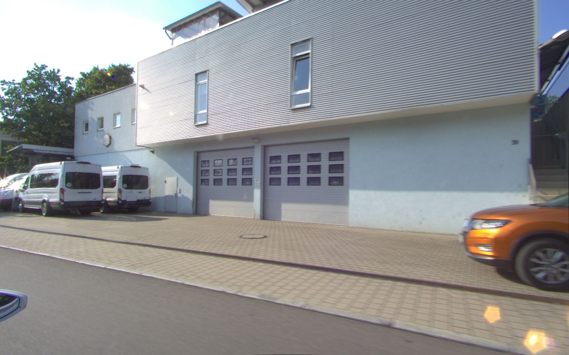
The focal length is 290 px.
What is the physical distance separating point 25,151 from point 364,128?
94.4ft

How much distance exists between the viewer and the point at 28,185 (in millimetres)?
16849

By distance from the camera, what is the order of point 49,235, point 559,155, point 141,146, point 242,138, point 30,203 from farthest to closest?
point 141,146 > point 30,203 > point 242,138 > point 559,155 > point 49,235

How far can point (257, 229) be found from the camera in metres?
10.4

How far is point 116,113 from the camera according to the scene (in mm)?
21683

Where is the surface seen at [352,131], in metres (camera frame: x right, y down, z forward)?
(2.71, -1.99, 11.59)

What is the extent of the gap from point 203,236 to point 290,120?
19.3 feet

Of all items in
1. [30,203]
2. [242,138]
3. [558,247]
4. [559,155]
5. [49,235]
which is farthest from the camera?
[30,203]

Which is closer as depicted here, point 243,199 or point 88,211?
point 243,199

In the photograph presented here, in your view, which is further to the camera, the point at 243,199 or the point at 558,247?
the point at 243,199

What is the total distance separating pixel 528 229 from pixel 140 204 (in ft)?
58.5

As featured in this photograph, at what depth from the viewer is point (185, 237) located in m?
8.44

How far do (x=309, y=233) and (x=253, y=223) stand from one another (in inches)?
131

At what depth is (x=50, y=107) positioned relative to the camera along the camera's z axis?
77.7 ft

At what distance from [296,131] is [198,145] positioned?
6498 mm

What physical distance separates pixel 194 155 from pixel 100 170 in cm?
488

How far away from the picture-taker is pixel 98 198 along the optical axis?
50.4ft

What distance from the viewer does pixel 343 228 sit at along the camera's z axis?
10.8 meters

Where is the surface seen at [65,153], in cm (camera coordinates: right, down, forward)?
(-1999, -255, 2649)

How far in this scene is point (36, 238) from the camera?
8229 millimetres

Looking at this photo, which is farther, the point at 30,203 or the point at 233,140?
the point at 30,203

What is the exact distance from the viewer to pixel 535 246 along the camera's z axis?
160 inches

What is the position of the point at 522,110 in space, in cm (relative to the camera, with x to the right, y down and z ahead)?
(716, -211, 875)
